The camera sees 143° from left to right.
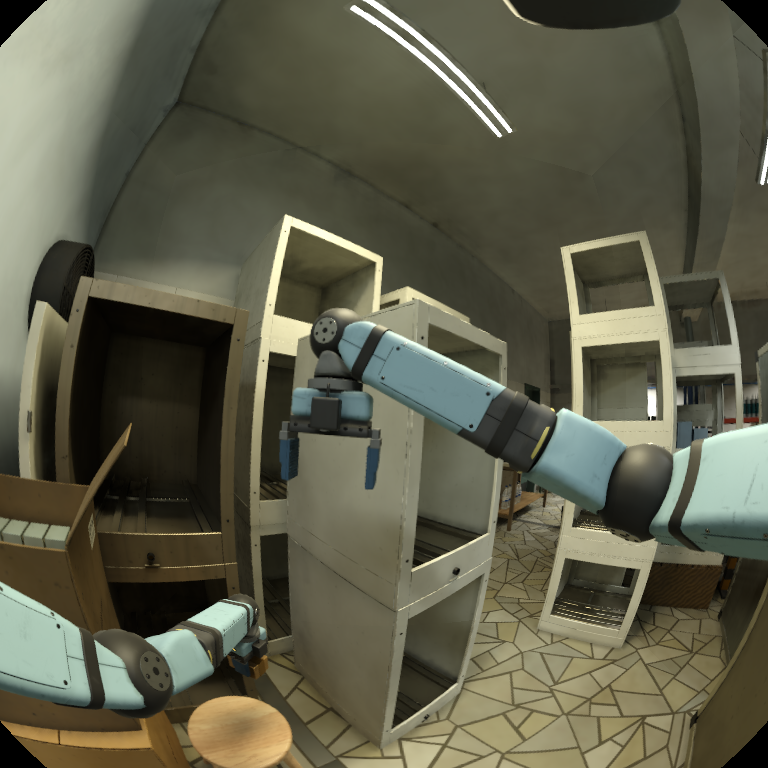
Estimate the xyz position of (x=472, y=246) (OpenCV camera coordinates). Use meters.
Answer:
(1.203, -1.870, 3.788)

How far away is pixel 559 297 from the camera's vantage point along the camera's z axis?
4932 millimetres

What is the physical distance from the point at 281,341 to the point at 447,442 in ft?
2.749

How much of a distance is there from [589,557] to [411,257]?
309.9cm

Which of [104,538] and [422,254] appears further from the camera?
[422,254]

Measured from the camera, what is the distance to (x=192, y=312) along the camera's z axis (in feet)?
2.542

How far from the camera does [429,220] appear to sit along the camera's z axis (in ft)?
10.893

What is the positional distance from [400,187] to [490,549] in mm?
3214

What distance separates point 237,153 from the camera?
1.796 meters

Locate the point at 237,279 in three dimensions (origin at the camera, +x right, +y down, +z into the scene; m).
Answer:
(-1.015, -0.724, 1.886)

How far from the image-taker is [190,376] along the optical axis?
138.9cm

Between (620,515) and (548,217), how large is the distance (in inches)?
147.70

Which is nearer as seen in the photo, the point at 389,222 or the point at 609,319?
the point at 609,319

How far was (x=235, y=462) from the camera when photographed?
1.362m

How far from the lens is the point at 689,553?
113.3 cm

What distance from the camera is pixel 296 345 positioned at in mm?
1358

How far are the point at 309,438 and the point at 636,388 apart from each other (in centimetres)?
217.5

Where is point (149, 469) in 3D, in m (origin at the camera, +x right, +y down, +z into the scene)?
(-1.187, 0.433, 1.202)

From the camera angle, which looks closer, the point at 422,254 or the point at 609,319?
the point at 609,319

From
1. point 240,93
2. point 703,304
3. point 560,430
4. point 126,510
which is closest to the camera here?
point 560,430

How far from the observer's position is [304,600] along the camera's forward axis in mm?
1015

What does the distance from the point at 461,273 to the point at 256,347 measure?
10.560ft

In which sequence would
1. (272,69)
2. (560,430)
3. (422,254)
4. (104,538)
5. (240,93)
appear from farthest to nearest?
(422,254) → (240,93) → (272,69) → (104,538) → (560,430)
